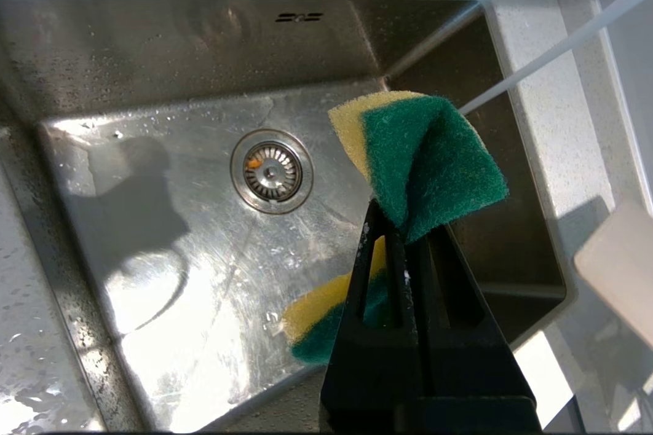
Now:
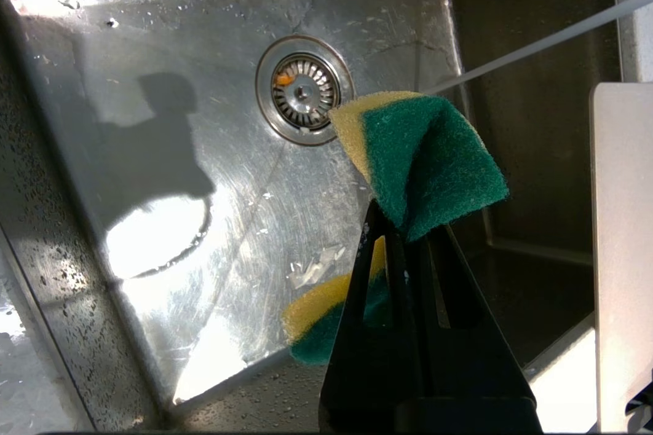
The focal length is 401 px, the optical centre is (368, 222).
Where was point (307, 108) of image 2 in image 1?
[275, 184]
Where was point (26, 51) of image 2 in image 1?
[54, 162]
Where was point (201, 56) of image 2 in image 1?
[186, 152]
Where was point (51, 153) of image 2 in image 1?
[69, 236]
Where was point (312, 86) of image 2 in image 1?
[278, 166]
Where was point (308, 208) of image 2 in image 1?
[280, 266]
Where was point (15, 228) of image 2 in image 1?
[54, 283]
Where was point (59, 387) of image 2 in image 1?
[83, 387]
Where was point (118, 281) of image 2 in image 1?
[121, 336]
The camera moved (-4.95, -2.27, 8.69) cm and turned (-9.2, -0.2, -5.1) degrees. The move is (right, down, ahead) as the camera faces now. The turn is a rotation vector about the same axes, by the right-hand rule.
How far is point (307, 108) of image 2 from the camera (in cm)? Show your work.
Match in image 1: (275, 184)
Lens distortion: small
With the camera's turn undone = (275, 184) rotated by (9.2, 0.2, 5.1) degrees = (280, 109)
Shift in x = 280 - 307 = -27 px
Pixels from centre = 280 - 368 = -88 px
Depth = (focal length · move right - pixels from centre · move ahead) / shift = (401 · (-4.95) - (-88) · 8.69) / (-27) = (-1984.95 - (-764.72)) / (-27) = -1220.23 / (-27) = 45.2 cm
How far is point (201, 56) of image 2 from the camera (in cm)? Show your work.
Match in image 1: (186, 152)
Lens distortion: small
With the camera's turn undone = (186, 152) rotated by (9.2, 0.2, 5.1) degrees = (190, 66)
Shift in x = 190 - 201 = -11 px
Pixels from centre = 190 - 368 = -178 px
Depth = (focal length · move right - pixels from centre · move ahead) / shift = (401 · (-4.95) - (-178) · 8.69) / (-11) = (-1984.95 - (-1546.82)) / (-11) = -438.13 / (-11) = 39.8 cm
